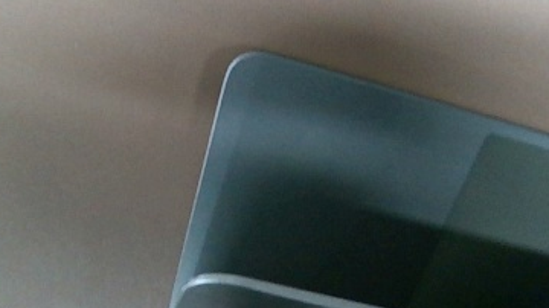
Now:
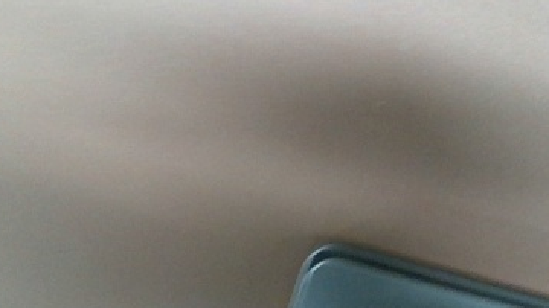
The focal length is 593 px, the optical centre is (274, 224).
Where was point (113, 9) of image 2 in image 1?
out of view
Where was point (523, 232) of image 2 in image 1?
[476, 40]
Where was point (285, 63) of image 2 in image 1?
out of view
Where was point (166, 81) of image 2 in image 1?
out of view
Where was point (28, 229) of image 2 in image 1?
out of view
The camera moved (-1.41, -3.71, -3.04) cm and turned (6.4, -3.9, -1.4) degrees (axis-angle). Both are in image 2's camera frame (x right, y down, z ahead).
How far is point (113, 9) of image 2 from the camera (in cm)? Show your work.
In image 1: out of view, so can't triangulate
Depth by eye: about 18.6 cm
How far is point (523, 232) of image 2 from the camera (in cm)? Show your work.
In image 1: (476, 40)
Lens distortion: small
With the camera's turn undone = (476, 40) rotated by (-6.4, 3.9, 1.4) degrees = (520, 112)
Disparity in y = 112 - 232 = -120 px
Pixels from centre = 112 - 224 = -112 px
Depth = (focal length * move down - pixels from centre * move ahead) / disparity = (593 * (-3.71) - (-112) * (-3.04)) / (-120) = (-2200.03 - 340.48) / (-120) = -2540.51 / (-120) = 21.2 cm
